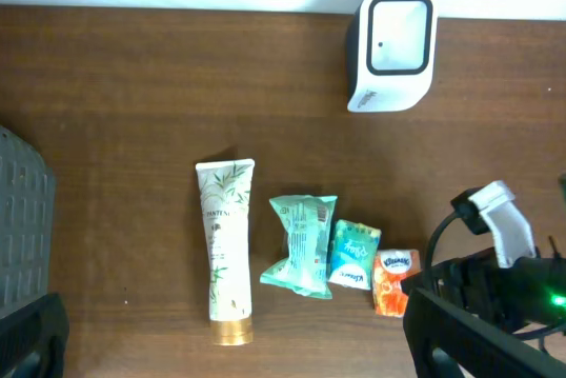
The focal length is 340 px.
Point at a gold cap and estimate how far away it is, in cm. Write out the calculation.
Pixel: (231, 332)
Opposite edges: (212, 334), (252, 330)
Span in pixels = √((252 − 212)² + (334 − 330)²) = 40 px
Physical span ≈ 4.5 cm
Distance from the camera = focal length × physical span / span in pixels = 340 × 4.5 / 40 = 38.2 cm
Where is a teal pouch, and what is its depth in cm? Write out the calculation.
Pixel: (304, 211)
Opposite edges: (295, 292), (300, 196)
Span in pixels = √((300 − 295)² + (292 − 196)²) = 96 px
Physical span ≈ 11.1 cm
Distance from the camera = focal length × physical span / span in pixels = 340 × 11.1 / 96 = 39.3 cm
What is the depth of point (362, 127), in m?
0.456
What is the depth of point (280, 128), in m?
0.453
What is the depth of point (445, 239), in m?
0.439
